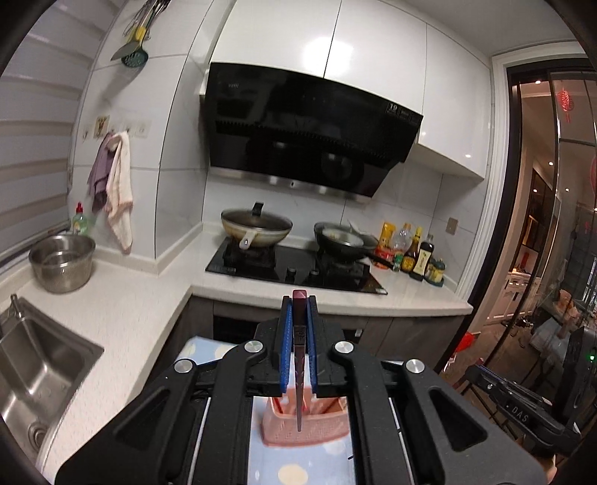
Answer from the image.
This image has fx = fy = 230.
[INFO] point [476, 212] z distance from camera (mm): 986
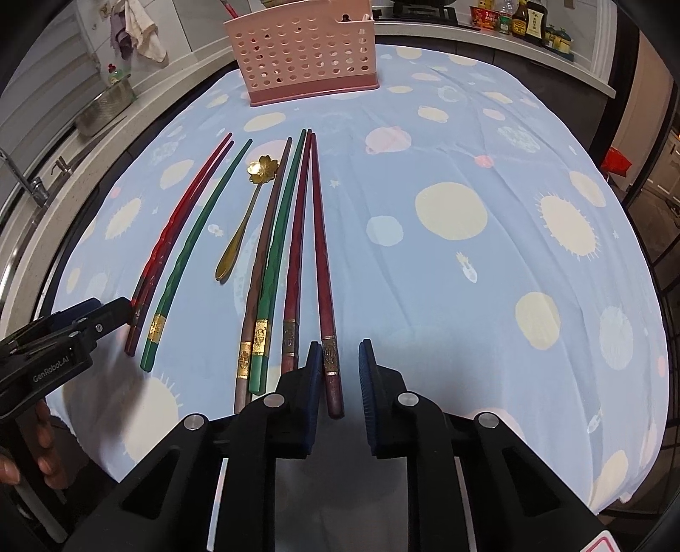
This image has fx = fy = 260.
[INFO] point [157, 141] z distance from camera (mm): 308
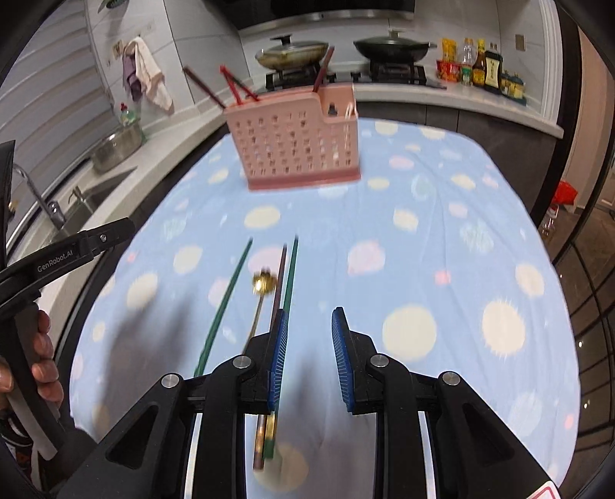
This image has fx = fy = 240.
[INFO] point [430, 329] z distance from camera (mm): 192
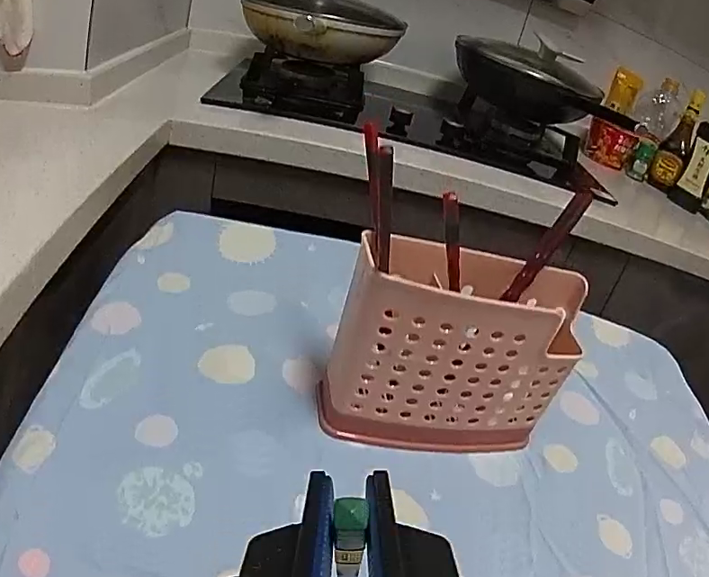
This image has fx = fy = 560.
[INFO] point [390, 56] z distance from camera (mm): 1274
